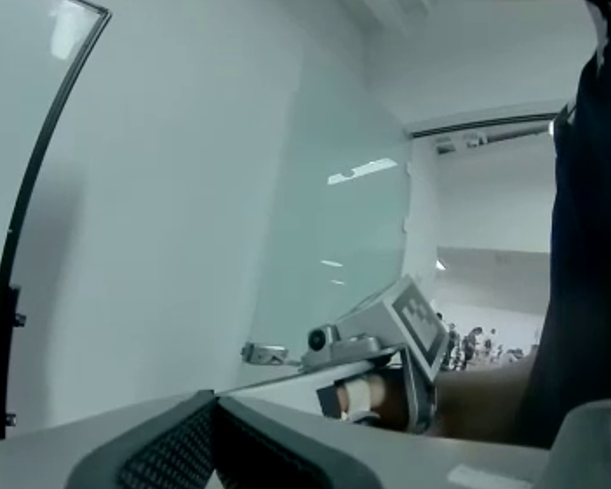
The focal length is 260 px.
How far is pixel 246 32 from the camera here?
3.142ft

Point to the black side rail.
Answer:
(0,331)

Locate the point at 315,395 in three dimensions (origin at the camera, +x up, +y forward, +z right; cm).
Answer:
(-8.6, 14.1, 1.0)

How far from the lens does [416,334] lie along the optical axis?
19.0cm

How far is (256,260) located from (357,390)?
2.561 ft

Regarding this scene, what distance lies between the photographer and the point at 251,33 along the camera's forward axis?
97.8 centimetres

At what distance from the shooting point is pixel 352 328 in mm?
208

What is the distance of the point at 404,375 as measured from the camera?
0.169 metres

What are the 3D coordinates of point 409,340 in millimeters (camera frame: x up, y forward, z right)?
(-64, 181, 75)

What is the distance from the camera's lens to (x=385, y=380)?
17.2 cm

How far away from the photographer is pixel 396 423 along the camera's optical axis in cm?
15.9

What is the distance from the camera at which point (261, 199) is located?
0.940m
